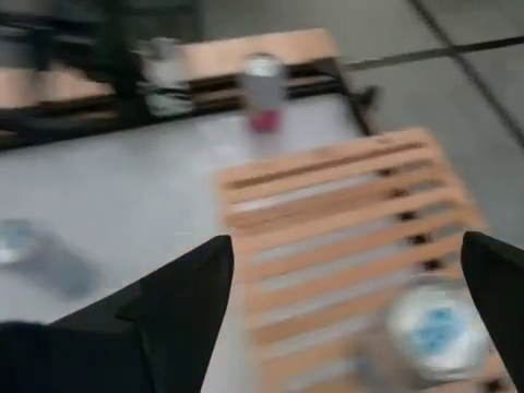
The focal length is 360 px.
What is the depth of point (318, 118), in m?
0.646
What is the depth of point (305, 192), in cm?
38.4
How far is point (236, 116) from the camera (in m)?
0.633
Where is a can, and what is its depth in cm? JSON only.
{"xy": [262, 78], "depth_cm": 51.2}
